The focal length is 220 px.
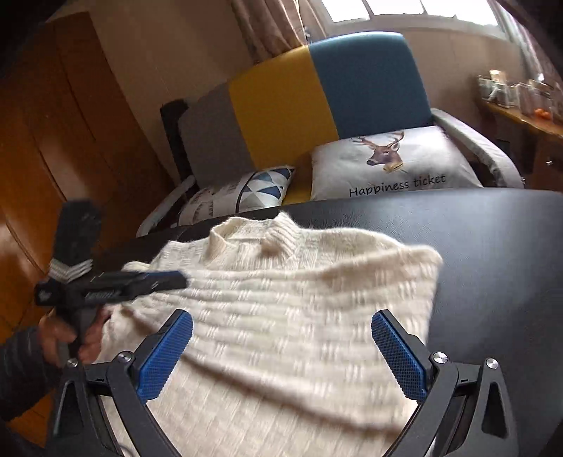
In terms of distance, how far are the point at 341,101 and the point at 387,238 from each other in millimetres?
682

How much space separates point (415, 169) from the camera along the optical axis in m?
0.469

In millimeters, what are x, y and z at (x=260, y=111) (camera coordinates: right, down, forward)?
(-83, -549, 755)

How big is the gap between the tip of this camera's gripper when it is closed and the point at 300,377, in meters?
0.064

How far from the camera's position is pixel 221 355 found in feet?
0.572

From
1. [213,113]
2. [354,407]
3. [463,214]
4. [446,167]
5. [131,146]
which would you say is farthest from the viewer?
[131,146]

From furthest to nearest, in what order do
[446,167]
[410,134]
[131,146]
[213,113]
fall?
[131,146] → [213,113] → [410,134] → [446,167]

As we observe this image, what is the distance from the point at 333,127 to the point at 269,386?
80.6 cm

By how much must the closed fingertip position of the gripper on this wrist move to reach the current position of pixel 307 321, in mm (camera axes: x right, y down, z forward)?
(22, 28, 47)

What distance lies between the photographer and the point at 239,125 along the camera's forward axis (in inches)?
32.37

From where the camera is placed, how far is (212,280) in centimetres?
25.6

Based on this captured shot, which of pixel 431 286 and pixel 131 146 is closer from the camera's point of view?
pixel 431 286

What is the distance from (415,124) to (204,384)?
35.05 inches

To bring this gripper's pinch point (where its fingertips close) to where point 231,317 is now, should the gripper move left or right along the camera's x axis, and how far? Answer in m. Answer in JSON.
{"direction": "left", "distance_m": 0.050}

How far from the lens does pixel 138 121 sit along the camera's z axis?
1.109 meters

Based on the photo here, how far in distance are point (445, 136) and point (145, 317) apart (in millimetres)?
848

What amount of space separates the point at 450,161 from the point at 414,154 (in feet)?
0.366

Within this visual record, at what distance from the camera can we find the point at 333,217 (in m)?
0.293

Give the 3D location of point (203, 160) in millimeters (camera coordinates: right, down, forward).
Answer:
(-389, -435, 991)

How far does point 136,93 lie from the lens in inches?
36.76

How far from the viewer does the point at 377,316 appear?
0.100m

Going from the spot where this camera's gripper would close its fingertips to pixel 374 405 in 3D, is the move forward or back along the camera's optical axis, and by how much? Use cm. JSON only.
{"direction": "back", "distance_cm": 2.5}

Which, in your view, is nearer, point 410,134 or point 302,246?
point 302,246

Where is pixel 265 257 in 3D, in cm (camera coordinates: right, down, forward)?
(-1.8, 1.4, 26.3)

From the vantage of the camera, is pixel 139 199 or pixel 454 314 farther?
pixel 139 199

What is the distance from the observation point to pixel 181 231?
0.483m

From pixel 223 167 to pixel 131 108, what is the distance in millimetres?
998
